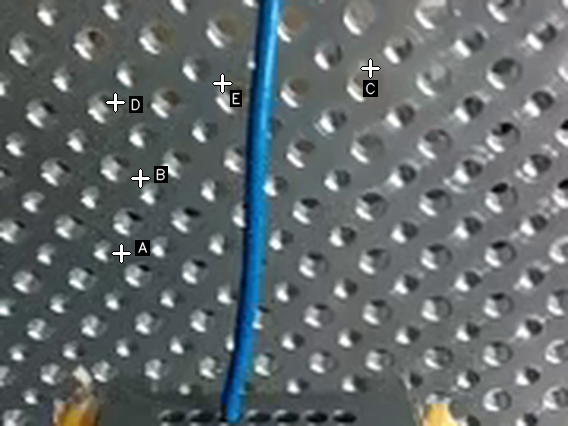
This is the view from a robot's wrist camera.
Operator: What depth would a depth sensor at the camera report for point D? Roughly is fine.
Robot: 297 millimetres.
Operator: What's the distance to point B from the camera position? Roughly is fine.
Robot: 307 millimetres.
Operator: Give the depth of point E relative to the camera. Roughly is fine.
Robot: 292 millimetres.
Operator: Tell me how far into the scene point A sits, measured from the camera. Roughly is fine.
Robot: 320 millimetres.
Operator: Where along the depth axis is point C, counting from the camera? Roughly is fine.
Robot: 287 millimetres.
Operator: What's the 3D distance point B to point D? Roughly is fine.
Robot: 26 millimetres.
